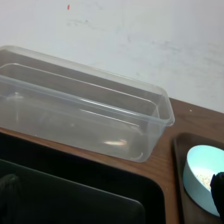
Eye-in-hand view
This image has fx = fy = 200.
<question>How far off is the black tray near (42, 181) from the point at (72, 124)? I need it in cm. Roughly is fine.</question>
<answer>roughly 9cm</answer>
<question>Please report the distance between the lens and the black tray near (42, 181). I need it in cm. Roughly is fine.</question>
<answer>About 27cm.</answer>
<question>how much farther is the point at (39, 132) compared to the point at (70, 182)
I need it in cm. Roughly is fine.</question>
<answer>That's about 5cm.</answer>
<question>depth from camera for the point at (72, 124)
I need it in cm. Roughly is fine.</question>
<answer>Around 32cm.</answer>
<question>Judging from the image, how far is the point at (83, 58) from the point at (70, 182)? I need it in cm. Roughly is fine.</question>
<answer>My estimate is 40cm.</answer>
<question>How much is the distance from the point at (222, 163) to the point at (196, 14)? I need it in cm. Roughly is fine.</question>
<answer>My estimate is 37cm.</answer>
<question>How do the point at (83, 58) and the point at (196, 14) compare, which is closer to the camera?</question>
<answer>The closer one is the point at (196, 14).</answer>
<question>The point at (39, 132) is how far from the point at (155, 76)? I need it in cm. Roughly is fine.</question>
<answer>Approximately 38cm.</answer>
